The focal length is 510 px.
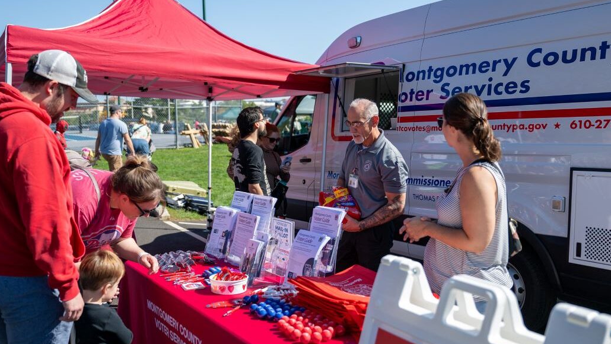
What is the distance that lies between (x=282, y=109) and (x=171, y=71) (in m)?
1.83

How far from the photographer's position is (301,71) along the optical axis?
17.0 ft

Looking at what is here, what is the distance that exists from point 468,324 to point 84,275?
66.3 inches

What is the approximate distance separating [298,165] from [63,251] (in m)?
4.12

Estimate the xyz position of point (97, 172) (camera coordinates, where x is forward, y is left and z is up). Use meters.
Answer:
(2.58, 1.06, 0.00)

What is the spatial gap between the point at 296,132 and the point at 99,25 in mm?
2546

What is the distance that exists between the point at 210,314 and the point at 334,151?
10.8 feet

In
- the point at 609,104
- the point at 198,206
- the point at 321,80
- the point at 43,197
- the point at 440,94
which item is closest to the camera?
the point at 43,197

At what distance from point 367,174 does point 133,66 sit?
2532mm

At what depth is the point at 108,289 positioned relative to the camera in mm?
2297

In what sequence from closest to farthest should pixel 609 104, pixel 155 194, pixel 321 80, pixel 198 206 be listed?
pixel 155 194, pixel 609 104, pixel 321 80, pixel 198 206

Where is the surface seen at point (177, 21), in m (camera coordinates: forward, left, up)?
(5.60, 1.43, 1.68)

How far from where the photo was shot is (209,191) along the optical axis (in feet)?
25.2

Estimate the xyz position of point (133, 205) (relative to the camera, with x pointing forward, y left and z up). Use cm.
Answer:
(238, 81, -16)

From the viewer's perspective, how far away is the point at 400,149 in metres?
4.56

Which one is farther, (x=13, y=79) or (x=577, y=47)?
(x=13, y=79)

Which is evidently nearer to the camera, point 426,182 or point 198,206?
point 426,182

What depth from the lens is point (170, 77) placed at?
4.73 meters

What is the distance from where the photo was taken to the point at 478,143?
1.96 meters

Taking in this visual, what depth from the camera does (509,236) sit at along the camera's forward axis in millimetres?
2169

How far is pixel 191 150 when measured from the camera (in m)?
20.2

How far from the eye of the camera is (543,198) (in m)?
3.55

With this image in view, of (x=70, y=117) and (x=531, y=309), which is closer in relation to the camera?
(x=531, y=309)
